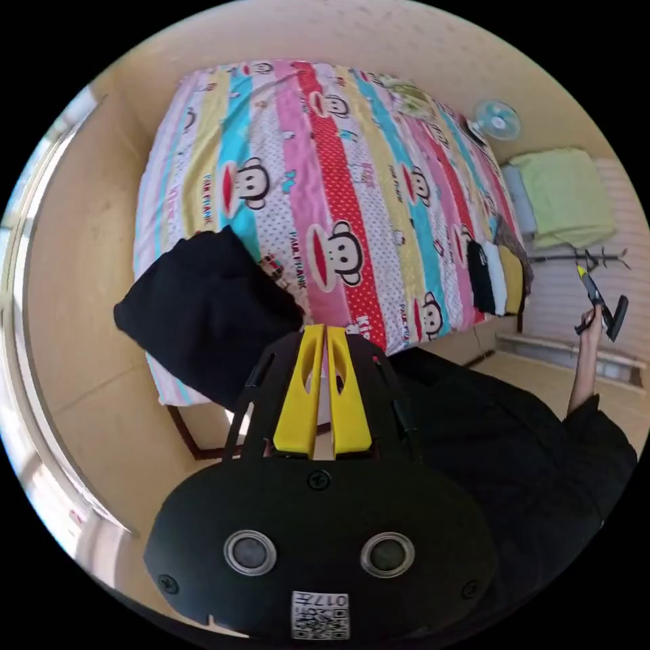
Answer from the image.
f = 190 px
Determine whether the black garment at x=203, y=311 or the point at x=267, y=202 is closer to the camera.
In the depth comparison of the black garment at x=203, y=311 and the point at x=267, y=202, the closer one is the black garment at x=203, y=311.
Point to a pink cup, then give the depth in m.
This image doesn't seem to have a pink cup in it.
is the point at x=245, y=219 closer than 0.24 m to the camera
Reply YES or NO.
NO.
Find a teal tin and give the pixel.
I don't see the teal tin anywhere in the frame.
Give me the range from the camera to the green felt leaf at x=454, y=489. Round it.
No green felt leaf in view, so I can't say.
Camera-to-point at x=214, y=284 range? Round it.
The point at x=214, y=284 has a depth from the camera of 0.22 m.
